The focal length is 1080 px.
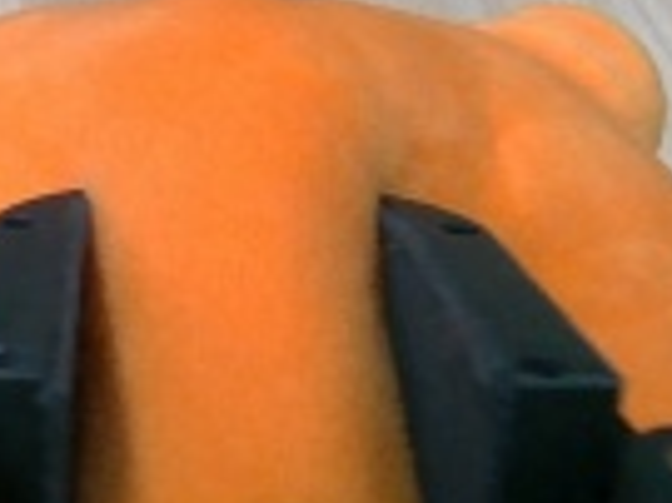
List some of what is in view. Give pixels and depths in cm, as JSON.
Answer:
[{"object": "plush", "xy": [181, 67], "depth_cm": 11.4}]

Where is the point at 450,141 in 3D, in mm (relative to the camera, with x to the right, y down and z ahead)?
(12, -12, 125)

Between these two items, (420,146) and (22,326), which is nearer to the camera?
(22,326)

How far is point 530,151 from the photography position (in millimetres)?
128

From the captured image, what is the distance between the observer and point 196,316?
91mm

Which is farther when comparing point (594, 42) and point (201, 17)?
point (594, 42)

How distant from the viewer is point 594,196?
123 mm

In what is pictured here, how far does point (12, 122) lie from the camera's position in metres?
0.11

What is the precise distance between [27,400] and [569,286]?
0.202 ft

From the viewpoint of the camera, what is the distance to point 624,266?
0.12 meters

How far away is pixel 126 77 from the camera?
0.376 feet

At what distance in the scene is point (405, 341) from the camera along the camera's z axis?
0.09 m

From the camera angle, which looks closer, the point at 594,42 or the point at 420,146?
the point at 420,146

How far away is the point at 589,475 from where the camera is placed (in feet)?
0.26

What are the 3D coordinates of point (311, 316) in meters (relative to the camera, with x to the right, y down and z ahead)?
(-0.002, 0.005, 0.093)

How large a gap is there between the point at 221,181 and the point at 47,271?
0.02 m
